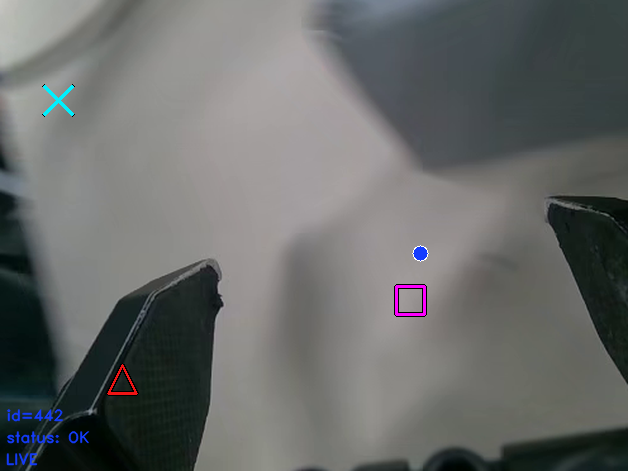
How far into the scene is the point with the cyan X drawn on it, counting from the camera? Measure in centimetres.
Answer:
21
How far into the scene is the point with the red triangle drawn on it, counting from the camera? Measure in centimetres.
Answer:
7
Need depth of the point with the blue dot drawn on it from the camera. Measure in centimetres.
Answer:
12
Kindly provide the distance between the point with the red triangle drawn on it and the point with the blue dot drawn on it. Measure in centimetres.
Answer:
7
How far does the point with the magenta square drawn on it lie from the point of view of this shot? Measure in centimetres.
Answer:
12
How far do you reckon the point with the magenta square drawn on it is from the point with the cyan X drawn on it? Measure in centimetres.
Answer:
17
